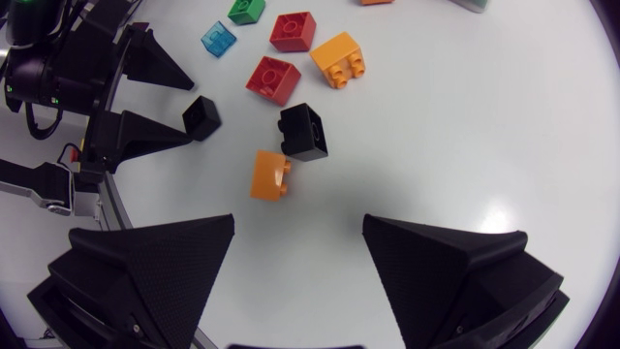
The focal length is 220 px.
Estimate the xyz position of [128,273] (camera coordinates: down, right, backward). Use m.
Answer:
(0.025, -0.040, -0.034)

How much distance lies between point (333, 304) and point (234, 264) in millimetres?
95

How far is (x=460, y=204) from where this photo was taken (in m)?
0.12

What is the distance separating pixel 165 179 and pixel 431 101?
0.942 ft

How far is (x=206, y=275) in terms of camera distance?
0.07m

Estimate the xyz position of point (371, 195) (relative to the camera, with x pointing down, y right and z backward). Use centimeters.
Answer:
(2.2, 4.8, -14.4)

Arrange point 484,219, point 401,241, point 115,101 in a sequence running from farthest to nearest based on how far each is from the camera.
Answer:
1. point 115,101
2. point 484,219
3. point 401,241

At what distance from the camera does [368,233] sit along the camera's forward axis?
102mm

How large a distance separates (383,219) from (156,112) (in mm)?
318

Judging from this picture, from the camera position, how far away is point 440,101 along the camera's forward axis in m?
0.13

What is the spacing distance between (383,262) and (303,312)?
109 millimetres

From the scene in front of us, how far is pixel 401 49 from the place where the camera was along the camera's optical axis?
0.14m

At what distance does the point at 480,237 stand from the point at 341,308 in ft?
0.43

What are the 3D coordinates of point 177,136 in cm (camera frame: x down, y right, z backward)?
(-2.3, -10.5, -16.6)

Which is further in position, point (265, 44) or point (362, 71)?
point (265, 44)

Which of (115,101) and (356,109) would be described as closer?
(356,109)

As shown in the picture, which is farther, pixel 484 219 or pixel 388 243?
pixel 484 219

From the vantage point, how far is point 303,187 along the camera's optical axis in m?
0.16

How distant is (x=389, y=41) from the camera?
150 millimetres

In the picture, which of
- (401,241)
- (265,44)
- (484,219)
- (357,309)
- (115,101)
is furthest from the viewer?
(115,101)

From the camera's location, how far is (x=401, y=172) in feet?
0.45

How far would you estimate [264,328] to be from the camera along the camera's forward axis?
0.16m

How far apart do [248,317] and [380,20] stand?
0.30 m
